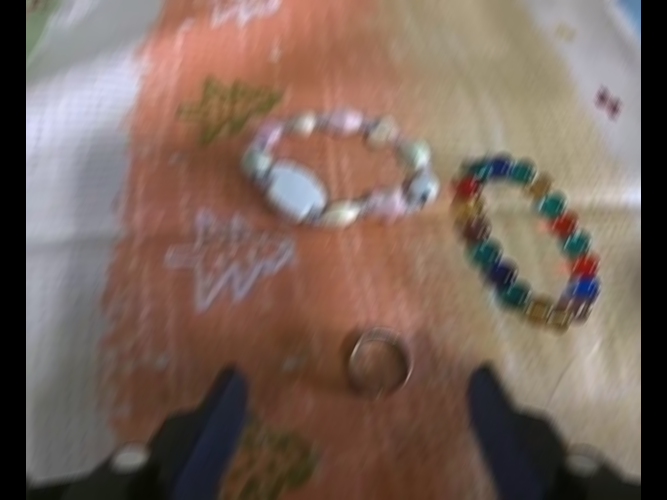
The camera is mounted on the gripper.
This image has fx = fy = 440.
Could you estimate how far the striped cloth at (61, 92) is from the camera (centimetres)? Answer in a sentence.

The striped cloth at (61, 92) appears at a camera distance of 16cm.

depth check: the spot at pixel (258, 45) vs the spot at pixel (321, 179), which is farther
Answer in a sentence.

Between the spot at pixel (321, 179) and the spot at pixel (258, 45), the one that lies farther from the camera is the spot at pixel (258, 45).

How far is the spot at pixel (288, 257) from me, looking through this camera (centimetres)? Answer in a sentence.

The distance from the camera to the spot at pixel (288, 257) is 15cm.

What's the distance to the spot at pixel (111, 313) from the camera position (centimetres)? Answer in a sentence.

Along the camera's viewing axis, the spot at pixel (111, 313) is 13cm out.

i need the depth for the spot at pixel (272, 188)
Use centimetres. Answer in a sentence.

The range from the camera to the spot at pixel (272, 188) is 15cm.

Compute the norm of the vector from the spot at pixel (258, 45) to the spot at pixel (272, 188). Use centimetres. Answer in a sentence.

The segment joining the spot at pixel (258, 45) and the spot at pixel (272, 188) has a length of 8cm.

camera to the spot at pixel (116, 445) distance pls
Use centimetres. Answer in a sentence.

Relative to the camera, the spot at pixel (116, 445) sits at a depth of 11cm.

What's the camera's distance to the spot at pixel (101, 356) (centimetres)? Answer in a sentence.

The estimated depth of the spot at pixel (101, 356) from the camera is 12cm.

